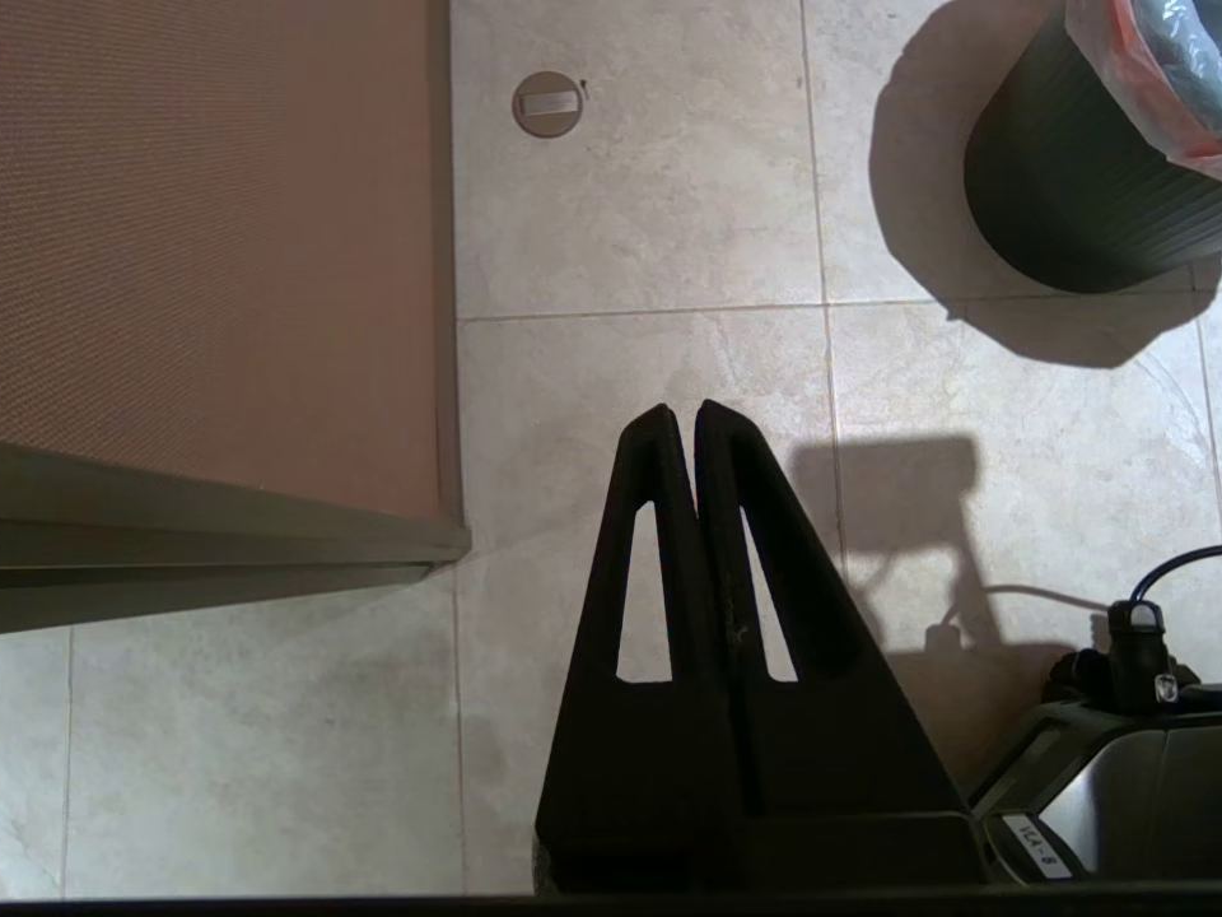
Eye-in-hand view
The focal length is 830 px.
Quick check: width of the round floor drain? Round it. Answer: roughly 6 centimetres
